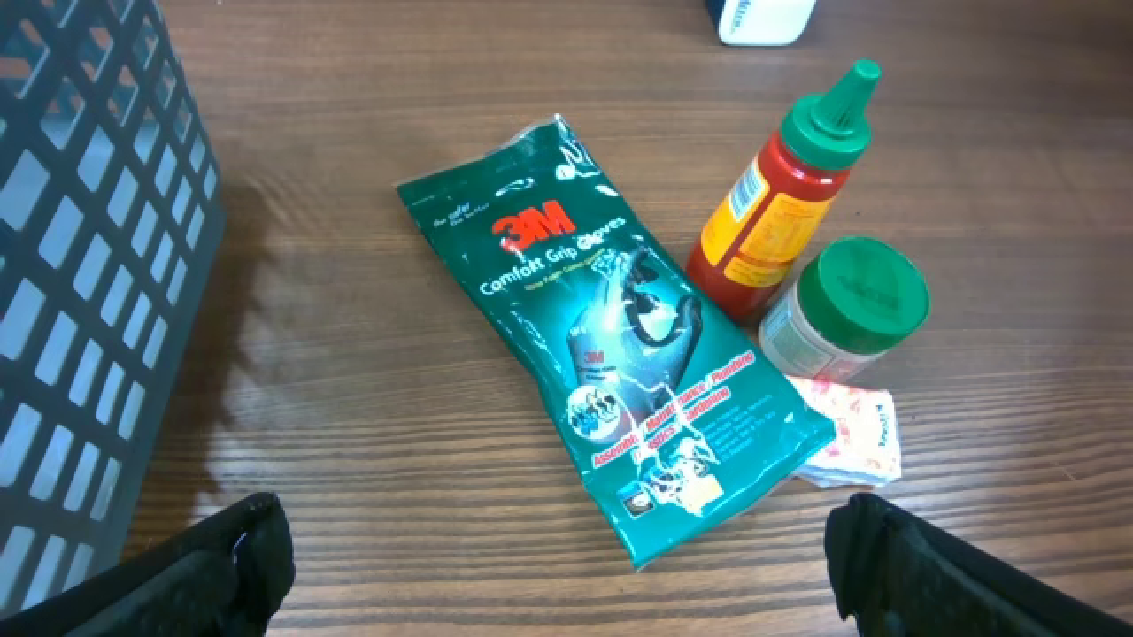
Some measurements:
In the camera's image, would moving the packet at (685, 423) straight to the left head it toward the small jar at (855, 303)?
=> No.
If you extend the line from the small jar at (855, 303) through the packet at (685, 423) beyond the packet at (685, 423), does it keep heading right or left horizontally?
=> Left.
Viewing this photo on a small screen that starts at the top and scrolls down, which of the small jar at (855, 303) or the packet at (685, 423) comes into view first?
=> The small jar.
